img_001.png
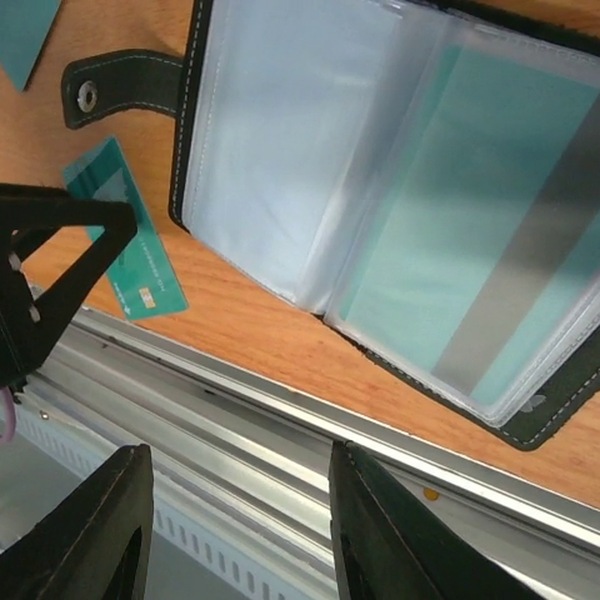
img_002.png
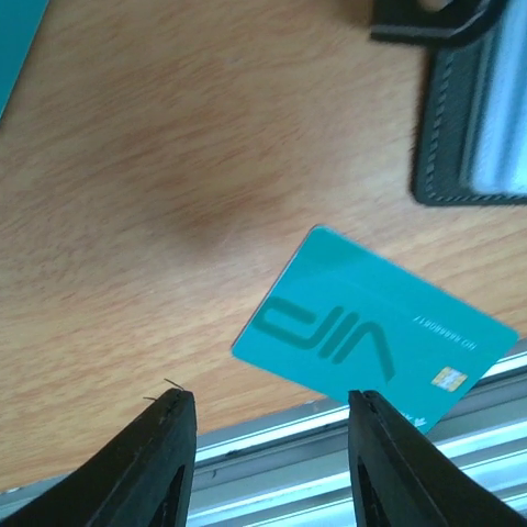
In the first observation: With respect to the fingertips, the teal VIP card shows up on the left side of the frame.
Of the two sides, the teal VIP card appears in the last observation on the right.
